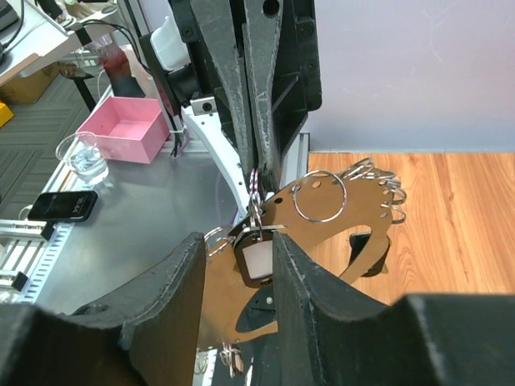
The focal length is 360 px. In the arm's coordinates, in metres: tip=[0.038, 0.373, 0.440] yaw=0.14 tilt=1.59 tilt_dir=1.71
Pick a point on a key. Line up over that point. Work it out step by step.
Key: at (254, 257)
Going straight down, the gripper lands at: (232, 265)
Error right in the image ≈ 0.010 m
Error up in the image ≈ 0.002 m
Image right, in the arm's axes = (cos(yaw), sin(yaw)) = (cos(0.14), sin(0.14)) = (0.990, 0.140)
Image up, in the arm's axes = (-sin(yaw), cos(yaw)) = (-0.140, 0.990)
Move = error right × image right + error up × image up = 0.010 × (0.990, 0.140) + 0.002 × (-0.140, 0.990) = (0.010, 0.003) m
Goal = tip + move = (0.038, 0.373) + (0.010, 0.003) = (0.048, 0.376) m
Distance to move = √(0.010² + 0.003²) = 0.010 m
Lined up to begin with (within 0.02 m)? 0.010 < 0.02, so yes
